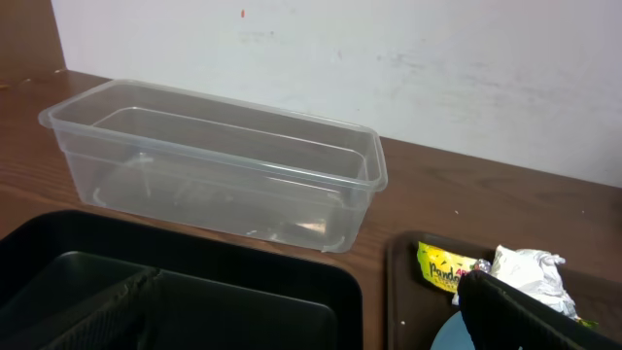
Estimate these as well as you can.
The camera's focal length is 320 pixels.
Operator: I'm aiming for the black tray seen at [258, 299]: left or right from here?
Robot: Left.
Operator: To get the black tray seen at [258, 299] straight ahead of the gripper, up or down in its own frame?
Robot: Down.
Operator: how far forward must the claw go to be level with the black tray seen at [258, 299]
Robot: Approximately 123mm.
